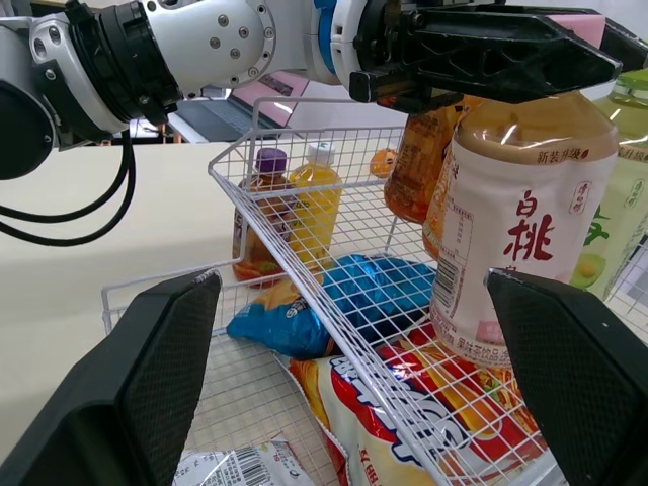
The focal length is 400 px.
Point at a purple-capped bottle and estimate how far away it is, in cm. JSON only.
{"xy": [257, 263], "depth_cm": 41.2}
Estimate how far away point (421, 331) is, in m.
0.326
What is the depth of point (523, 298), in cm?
8.7
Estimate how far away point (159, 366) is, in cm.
6.5
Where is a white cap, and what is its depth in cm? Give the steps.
Location: (320, 154)
Edge pixels: (307, 153), (334, 153)
Size in the image = 334 − 307 = 27 px
True size ≈ 2.8 cm
Depth = focal length × true size ÷ size in the image = 400 × 2.8 ÷ 27 = 41.5 cm
